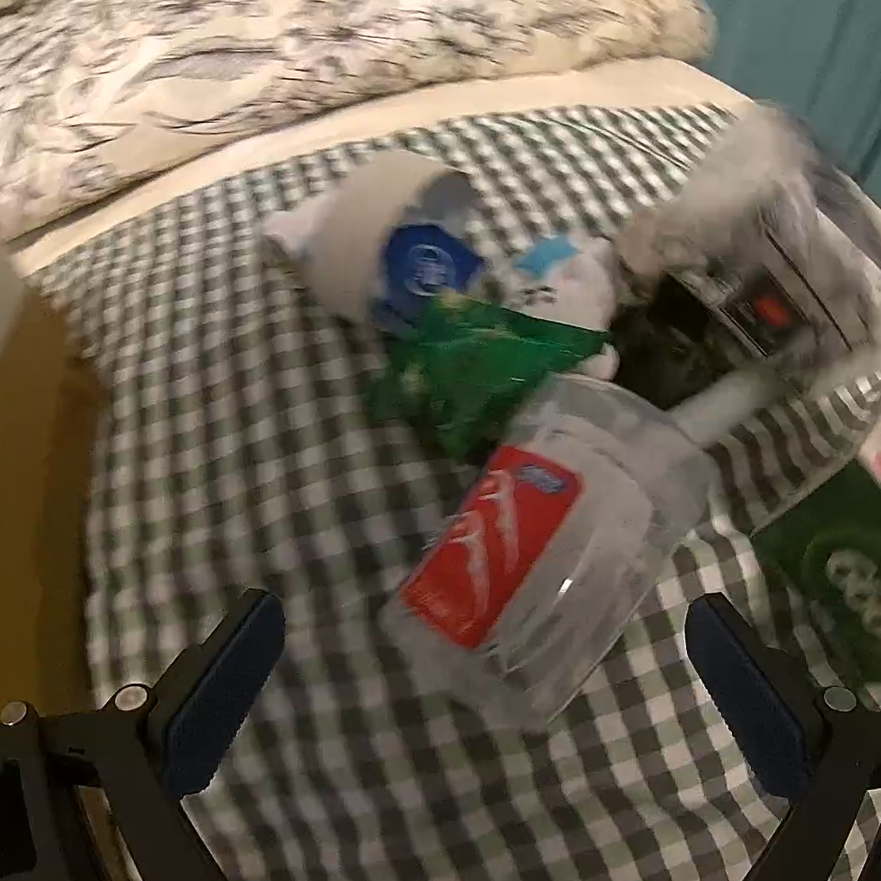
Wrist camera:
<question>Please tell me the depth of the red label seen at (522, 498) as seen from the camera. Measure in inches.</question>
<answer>4.6</answer>
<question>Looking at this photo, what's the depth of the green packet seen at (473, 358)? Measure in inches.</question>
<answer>6.5</answer>
